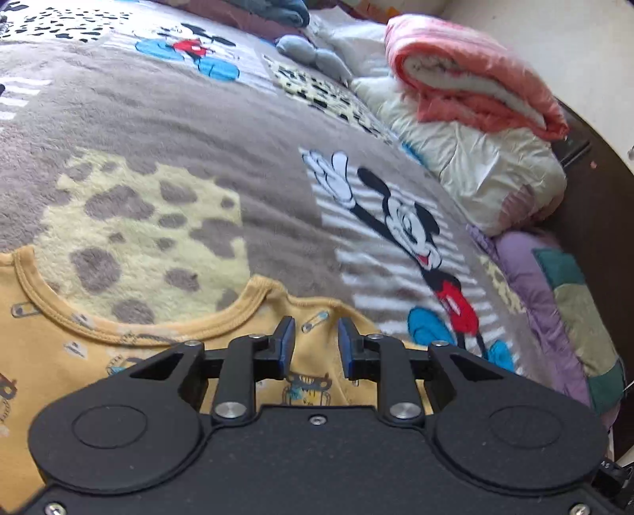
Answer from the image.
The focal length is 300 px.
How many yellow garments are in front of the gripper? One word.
One
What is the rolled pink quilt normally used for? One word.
Warmth
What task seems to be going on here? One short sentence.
The gripper seems to be handling a yellow garment laid on a bed, perhaps to fold it.
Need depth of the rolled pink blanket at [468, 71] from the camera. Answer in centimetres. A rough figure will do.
Around 59cm
